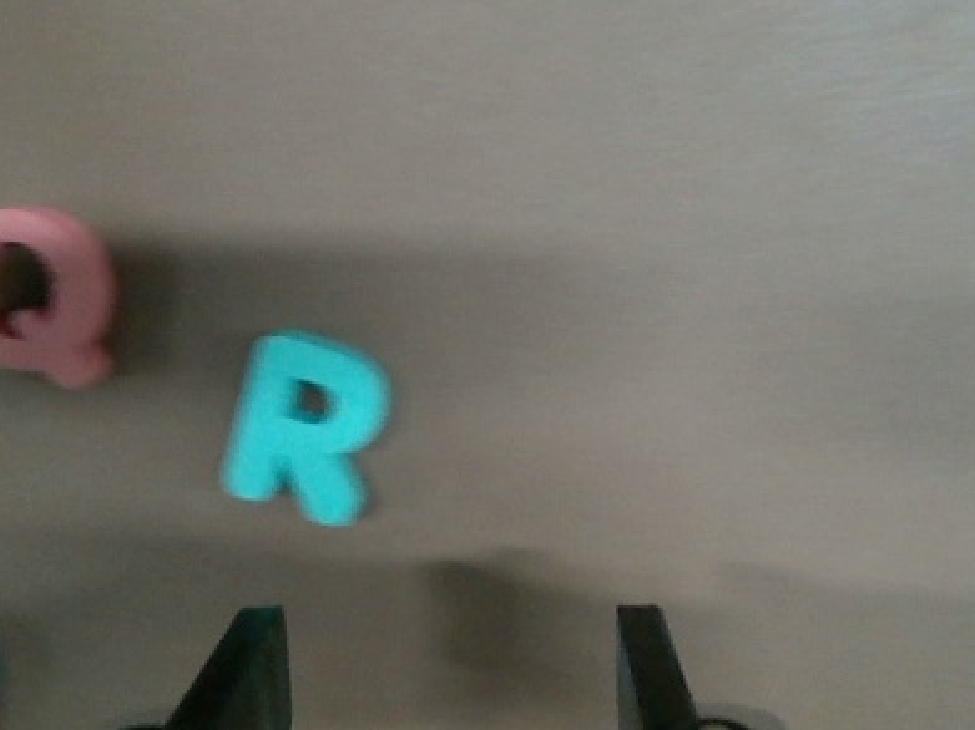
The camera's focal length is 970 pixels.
The gripper's remaining advance to be level with the blue letter at 290,439 is 24 millimetres.
To center on the blue letter at 290,439, the arm must translate left.
